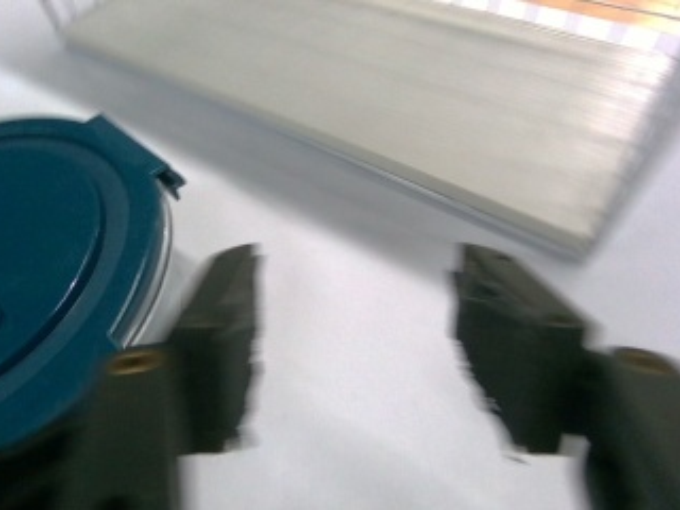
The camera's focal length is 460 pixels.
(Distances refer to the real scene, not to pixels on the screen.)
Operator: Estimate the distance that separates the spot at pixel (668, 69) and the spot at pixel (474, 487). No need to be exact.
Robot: About 25 centimeters
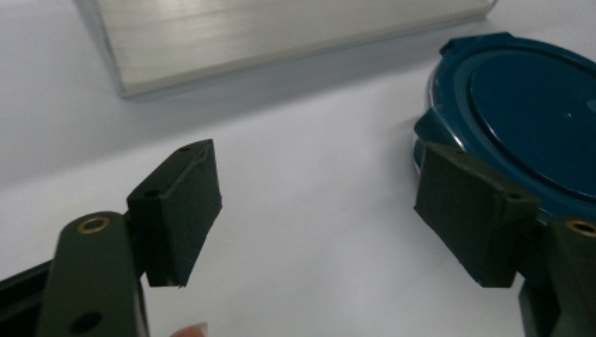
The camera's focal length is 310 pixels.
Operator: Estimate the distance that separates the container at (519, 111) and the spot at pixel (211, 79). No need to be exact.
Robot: About 21 centimeters
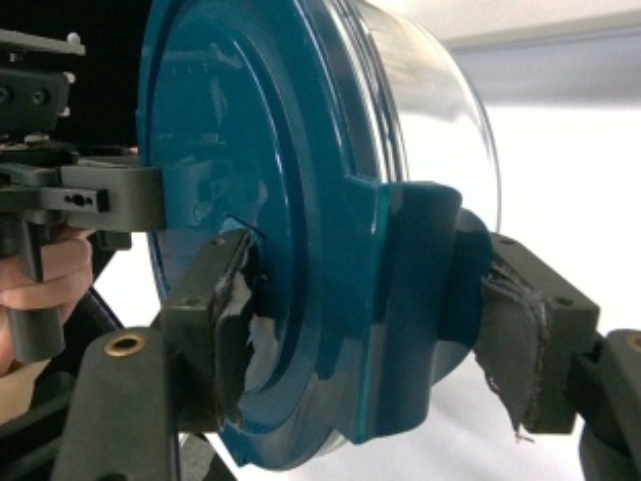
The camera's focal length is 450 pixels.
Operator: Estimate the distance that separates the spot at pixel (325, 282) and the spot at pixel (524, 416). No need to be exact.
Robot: About 4 centimeters
